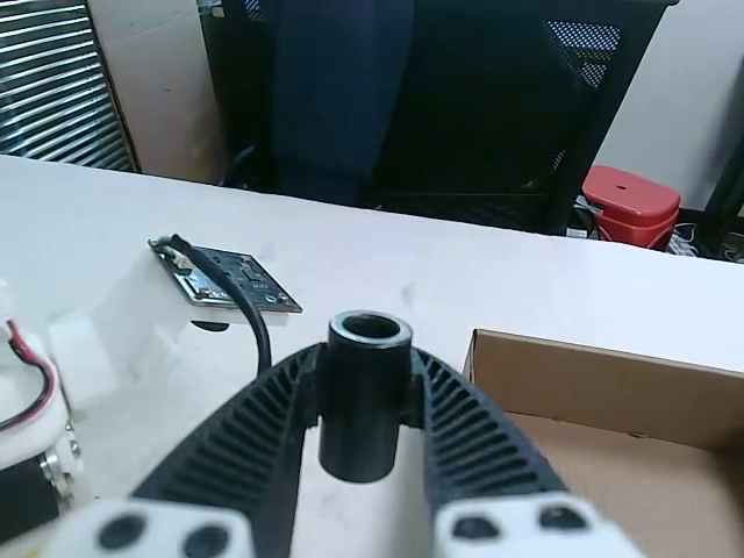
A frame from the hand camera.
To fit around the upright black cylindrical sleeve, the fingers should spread 2.3 cm.
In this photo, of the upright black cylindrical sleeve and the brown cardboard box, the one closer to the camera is the upright black cylindrical sleeve.
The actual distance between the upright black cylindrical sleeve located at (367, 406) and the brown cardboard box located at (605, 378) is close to 17.7 cm.
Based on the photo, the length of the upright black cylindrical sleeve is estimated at 4.4 cm.
